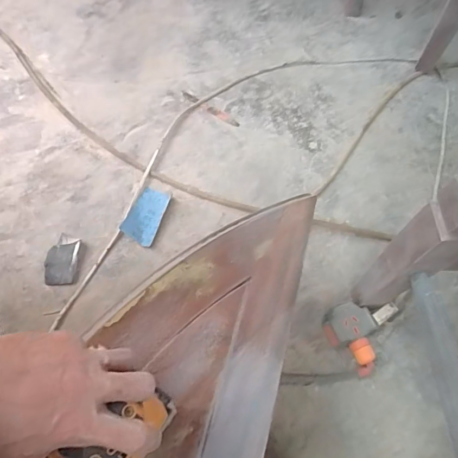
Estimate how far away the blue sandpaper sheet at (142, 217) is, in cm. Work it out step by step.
Edge pixels: (160, 191), (138, 244)
Real span ≈ 10.8 cm
Apparent span = √((160 − 138)² + (244 − 191)²) = 57 px
Focal length ≈ 410 px
Depth = focal length × real span / apparent span = 410 × 10.8 / 57 = 77.7 cm
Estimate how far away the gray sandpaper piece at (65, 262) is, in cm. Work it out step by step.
Edge pixels: (63, 233), (54, 286)
Real span ≈ 9.3 cm
Apparent span = √((63 − 54)² + (286 − 233)²) = 54 px
Depth = focal length × real span / apparent span = 410 × 9.3 / 54 = 70.6 cm
